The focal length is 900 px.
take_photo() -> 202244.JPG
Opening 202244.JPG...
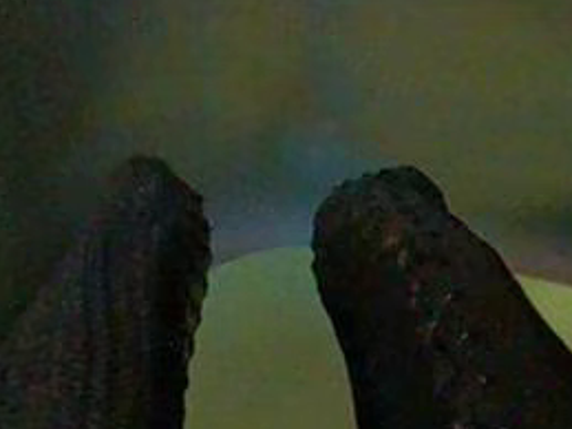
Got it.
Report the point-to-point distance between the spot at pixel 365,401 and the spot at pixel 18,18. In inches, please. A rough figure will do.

8 inches

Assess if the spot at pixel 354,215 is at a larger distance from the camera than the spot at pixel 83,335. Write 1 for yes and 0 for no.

1

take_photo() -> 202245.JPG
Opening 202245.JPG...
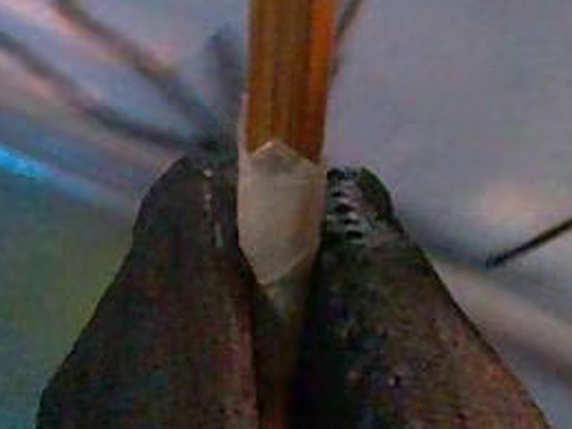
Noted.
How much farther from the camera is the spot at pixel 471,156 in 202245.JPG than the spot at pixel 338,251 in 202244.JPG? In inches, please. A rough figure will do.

15 inches

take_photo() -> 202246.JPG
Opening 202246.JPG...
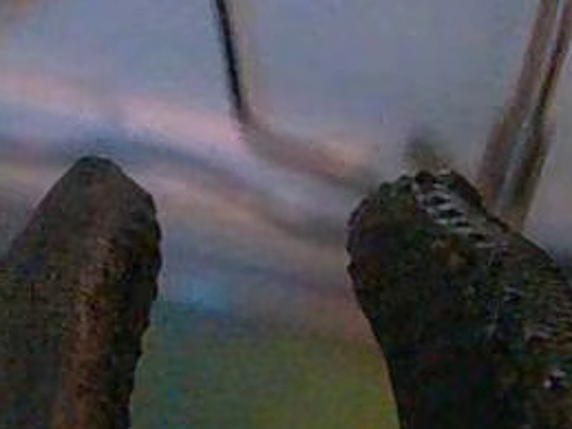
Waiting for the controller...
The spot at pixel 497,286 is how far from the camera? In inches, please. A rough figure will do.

3 inches

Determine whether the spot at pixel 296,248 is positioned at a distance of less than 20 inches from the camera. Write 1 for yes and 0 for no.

1

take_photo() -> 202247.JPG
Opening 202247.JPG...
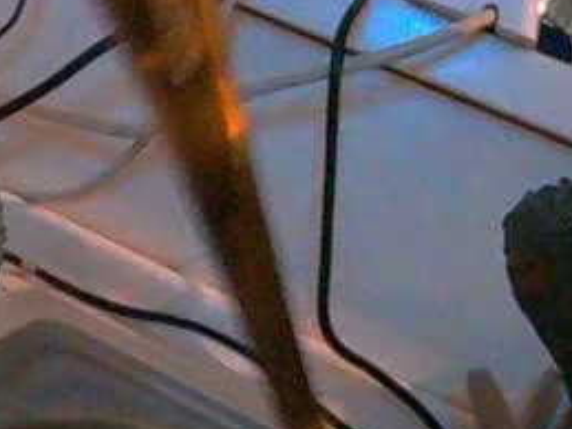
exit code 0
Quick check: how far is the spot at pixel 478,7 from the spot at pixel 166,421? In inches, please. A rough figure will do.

10 inches

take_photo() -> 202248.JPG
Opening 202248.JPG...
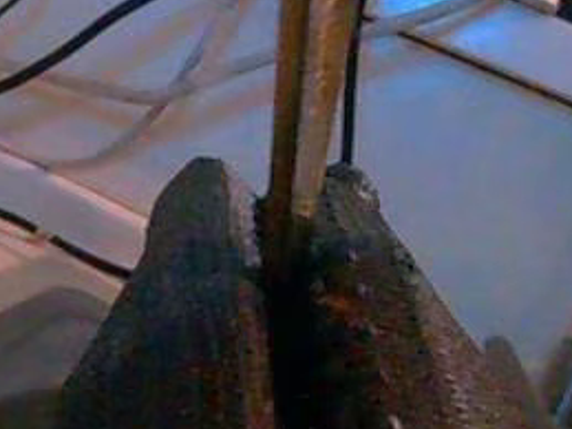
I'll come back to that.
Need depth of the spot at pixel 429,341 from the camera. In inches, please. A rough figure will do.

3 inches

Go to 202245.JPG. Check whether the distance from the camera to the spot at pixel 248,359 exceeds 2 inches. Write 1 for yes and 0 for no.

1

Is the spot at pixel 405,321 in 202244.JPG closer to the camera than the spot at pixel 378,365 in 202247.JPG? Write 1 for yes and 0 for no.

1

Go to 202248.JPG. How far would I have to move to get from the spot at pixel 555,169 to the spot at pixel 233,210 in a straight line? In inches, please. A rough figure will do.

16 inches

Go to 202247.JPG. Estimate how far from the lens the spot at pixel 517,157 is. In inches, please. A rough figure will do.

18 inches

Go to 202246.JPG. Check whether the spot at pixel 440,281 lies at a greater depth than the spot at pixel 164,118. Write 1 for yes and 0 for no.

0

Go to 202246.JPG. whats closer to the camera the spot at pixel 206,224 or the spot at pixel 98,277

The spot at pixel 98,277

